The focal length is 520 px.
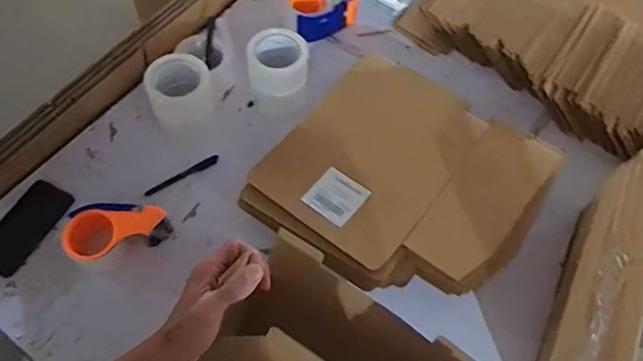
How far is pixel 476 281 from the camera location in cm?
77.1

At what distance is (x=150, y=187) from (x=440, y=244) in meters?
0.514

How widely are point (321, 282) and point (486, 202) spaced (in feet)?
1.148

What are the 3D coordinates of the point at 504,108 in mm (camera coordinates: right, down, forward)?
(381, -149, 1073)

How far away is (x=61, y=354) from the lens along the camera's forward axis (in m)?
0.785

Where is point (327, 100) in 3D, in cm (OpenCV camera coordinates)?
(1.1, -13.9, 89.7)

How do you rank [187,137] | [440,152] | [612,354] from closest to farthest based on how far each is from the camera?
[612,354], [440,152], [187,137]

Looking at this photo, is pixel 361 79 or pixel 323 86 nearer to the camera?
pixel 361 79

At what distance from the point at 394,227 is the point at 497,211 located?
6.44 inches

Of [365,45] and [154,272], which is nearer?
[154,272]

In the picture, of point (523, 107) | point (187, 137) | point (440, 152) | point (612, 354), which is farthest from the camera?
point (523, 107)

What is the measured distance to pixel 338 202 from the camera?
0.819 metres

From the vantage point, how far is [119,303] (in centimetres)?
83.5

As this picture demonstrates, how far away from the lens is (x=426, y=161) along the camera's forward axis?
0.847 meters

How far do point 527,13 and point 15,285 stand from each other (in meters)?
1.107

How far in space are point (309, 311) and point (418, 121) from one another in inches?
16.79

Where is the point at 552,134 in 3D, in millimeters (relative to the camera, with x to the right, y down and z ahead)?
(464, -93, 1038)

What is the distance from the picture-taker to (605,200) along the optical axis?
797 millimetres

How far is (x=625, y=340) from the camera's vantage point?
21.45 inches

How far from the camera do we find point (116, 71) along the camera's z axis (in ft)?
3.179

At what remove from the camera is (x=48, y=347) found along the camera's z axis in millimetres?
782

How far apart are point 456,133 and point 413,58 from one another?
323 millimetres

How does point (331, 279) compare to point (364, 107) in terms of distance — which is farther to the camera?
point (364, 107)
